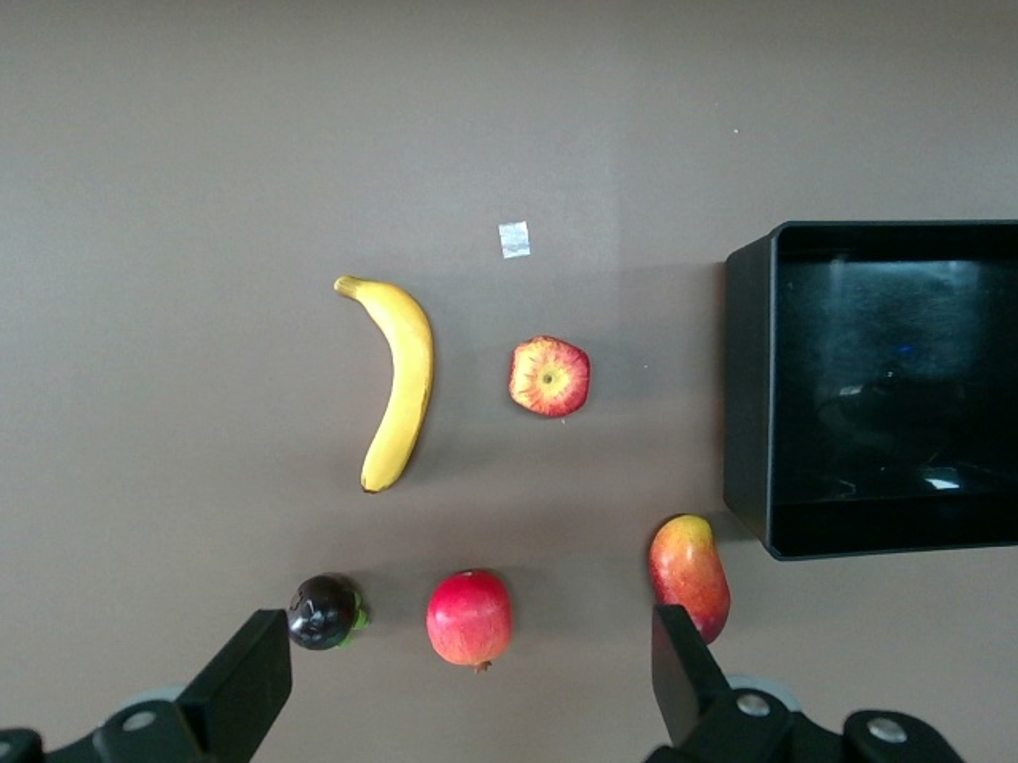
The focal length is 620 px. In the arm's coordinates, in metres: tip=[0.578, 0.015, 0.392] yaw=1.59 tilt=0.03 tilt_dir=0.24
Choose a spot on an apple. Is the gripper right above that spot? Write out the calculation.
Apple: at (549, 377)
Where the gripper would land: (499, 403)
Offset right in the picture: about 0.043 m
Offset up in the picture: about 0.029 m
Picture right, in the arm's axes = (cos(yaw), sin(yaw)) = (cos(1.59), sin(1.59)) = (-0.019, 1.000)
Picture up, in the arm's axes = (-sin(yaw), cos(yaw)) = (-1.000, -0.019)
Move = offset right * picture right + offset up * picture up = 0.043 * (-0.019, 1.000) + 0.029 * (-1.000, -0.019) = (-0.030, 0.042) m
Goal = tip + move = (0.578, 0.015) + (-0.030, 0.042) = (0.548, 0.057) m
Distance to move = sqrt((-0.030)^2 + 0.042^2) = 0.052 m
Lined up (within 0.02 m)? 0.052 >= 0.02, so no
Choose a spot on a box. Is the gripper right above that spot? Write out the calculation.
Box: at (746, 398)
Where the gripper would land: (499, 403)
Offset right in the picture: about 0.198 m
Offset up in the picture: about 0.011 m
Picture right, in the arm's axes = (cos(yaw), sin(yaw)) = (cos(1.59), sin(1.59)) = (-0.019, 1.000)
Picture up, in the arm's axes = (-sin(yaw), cos(yaw)) = (-1.000, -0.019)
Move = offset right * picture right + offset up * picture up = 0.198 * (-0.019, 1.000) + 0.011 * (-1.000, -0.019) = (-0.015, 0.198) m
Goal = tip + move = (0.578, 0.015) + (-0.015, 0.198) = (0.563, 0.213) m
Distance to move = sqrt((-0.015)^2 + 0.198^2) = 0.199 m
Lined up (within 0.02 m)? 0.199 >= 0.02, so no
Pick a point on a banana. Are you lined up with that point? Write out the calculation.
Banana: at (404, 374)
Where the gripper would land: (499, 403)
Offset right in the picture: about -0.078 m
Offset up in the picture: about 0.033 m
Picture right, in the arm's axes = (cos(yaw), sin(yaw)) = (cos(1.59), sin(1.59)) = (-0.019, 1.000)
Picture up, in the arm's axes = (-sin(yaw), cos(yaw)) = (-1.000, -0.019)
Move = offset right * picture right + offset up * picture up = -0.078 * (-0.019, 1.000) + 0.033 * (-1.000, -0.019) = (-0.032, -0.079) m
Goal = tip + move = (0.578, 0.015) + (-0.032, -0.079) = (0.546, -0.064) m
Distance to move = sqrt((-0.032)^2 + (-0.079)^2) = 0.085 m
Lined up (within 0.02 m)? 0.085 >= 0.02, so no
